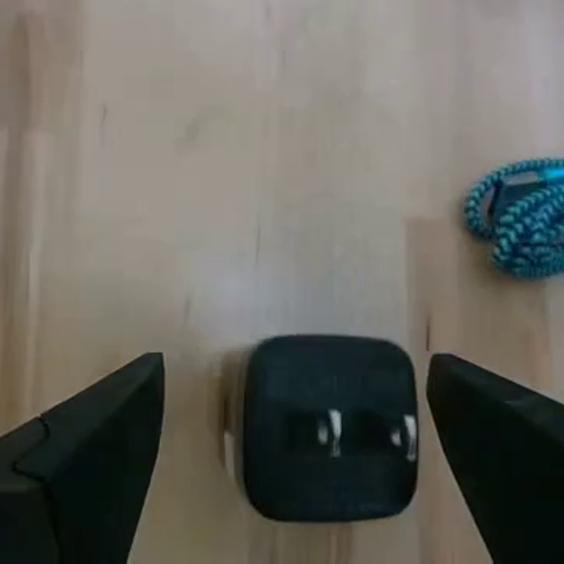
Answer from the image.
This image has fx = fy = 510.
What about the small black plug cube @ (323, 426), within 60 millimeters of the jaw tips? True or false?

True.

